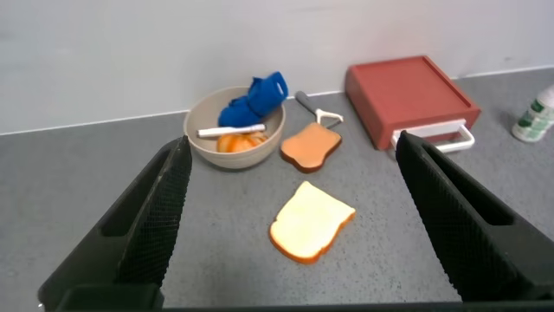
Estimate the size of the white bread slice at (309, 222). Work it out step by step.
Real span ≈ 13.2 cm
Edge pixels: (284, 254), (330, 196)
Span in the image = √((330 - 284)² + (254 - 196)²) = 74 px
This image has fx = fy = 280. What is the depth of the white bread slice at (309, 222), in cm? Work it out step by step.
Distance = focal length · real span / span in the image = 280 · 13.2 / 74 = 49.9 cm
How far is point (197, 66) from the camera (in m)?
0.642
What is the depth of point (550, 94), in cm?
50.9
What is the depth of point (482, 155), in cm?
56.3
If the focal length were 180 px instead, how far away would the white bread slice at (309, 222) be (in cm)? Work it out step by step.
Distance = focal length · real span / span in the image = 180 · 13.2 / 74 = 32.1 cm
